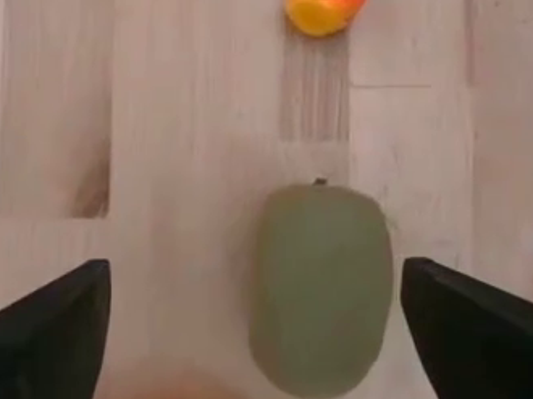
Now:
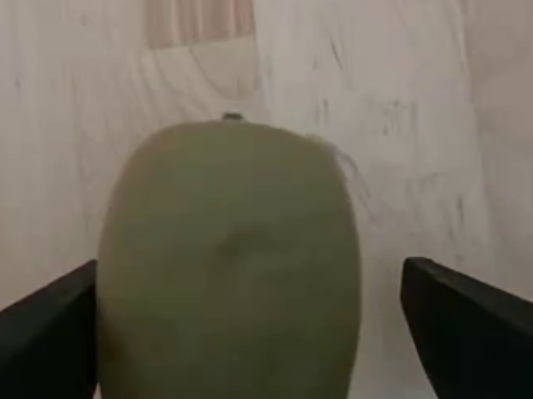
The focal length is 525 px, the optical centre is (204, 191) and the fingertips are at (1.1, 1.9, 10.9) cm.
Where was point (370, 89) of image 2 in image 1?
[414, 184]
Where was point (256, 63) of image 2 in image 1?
[346, 158]
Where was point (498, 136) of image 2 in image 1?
[484, 221]
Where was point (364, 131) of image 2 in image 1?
[406, 209]
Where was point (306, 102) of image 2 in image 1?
[374, 186]
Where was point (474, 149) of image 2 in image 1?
[469, 228]
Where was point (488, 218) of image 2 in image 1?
[472, 270]
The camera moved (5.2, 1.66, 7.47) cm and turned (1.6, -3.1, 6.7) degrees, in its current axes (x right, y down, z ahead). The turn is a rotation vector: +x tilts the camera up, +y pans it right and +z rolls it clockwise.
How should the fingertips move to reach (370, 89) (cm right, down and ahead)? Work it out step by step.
Match in image 1: (414, 184)
Lens distortion: small
With the camera's turn undone = (414, 184) rotated by (-1.6, 3.1, -6.7) degrees = (446, 172)
Disparity in y = 172 - 89 = 83 px
Pixels from centre = 172 - 191 = -19 px
Depth = (focal length · move down - pixels from centre · move ahead) / disparity = (525 · 1.66 - (-19) · 7.47) / 83 = (871.5 - (-141.93)) / 83 = 1013.43 / 83 = 12.2 cm
Right of the camera = (x - centre x) · depth / focal length = (370 - 204) · 12.2 / 525 = 3.9 cm
Down from the camera = (y - centre y) · depth / focal length = (89 - 191) · 12.2 / 525 = -2.4 cm
From the fingertips = (right, down, depth) - fingertips = (3.9, -2.4, 12.2) - (1.1, 1.9, 10.9) = (2.8, -4.3, 1.3) cm
Would the fingertips close on that exact spot? no
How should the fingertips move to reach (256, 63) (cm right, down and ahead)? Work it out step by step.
Match in image 1: (346, 158)
Lens distortion: small
With the camera's turn undone = (346, 158) rotated by (-1.6, 3.1, -6.7) degrees = (373, 154)
Disparity in x = 373 - 256 = 117 px
Pixels from centre = 373 - 204 = 169 px
Depth = (focal length · move right - pixels from centre · move ahead) / disparity = (525 · 5.2 - 169 · 7.47) / 117 = (2730 - 1262.43) / 117 = 1467.57 / 117 = 12.5 cm
Right of the camera = (x - centre x) · depth / focal length = (256 - 204) · 12.5 / 525 = 1.2 cm
Down from the camera = (y - centre y) · depth / focal length = (63 - 191) · 12.5 / 525 = -3.0 cm
From the fingertips = (right, down, depth) - fingertips = (1.2, -3.0, 12.5) - (1.1, 1.9, 10.9) = (0.1, -4.9, 1.6) cm
Would the fingertips close on that exact spot? no
